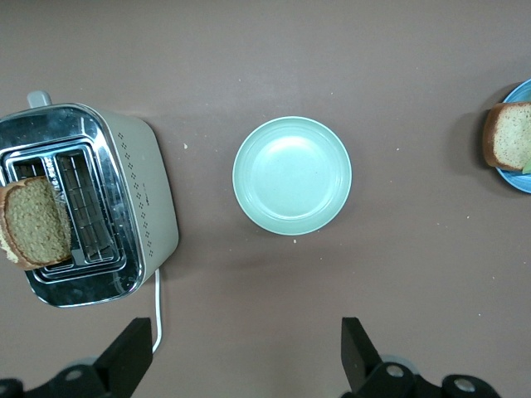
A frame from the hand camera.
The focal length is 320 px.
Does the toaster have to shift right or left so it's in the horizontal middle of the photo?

right

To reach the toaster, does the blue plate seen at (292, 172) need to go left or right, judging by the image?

left

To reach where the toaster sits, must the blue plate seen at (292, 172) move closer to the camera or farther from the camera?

closer

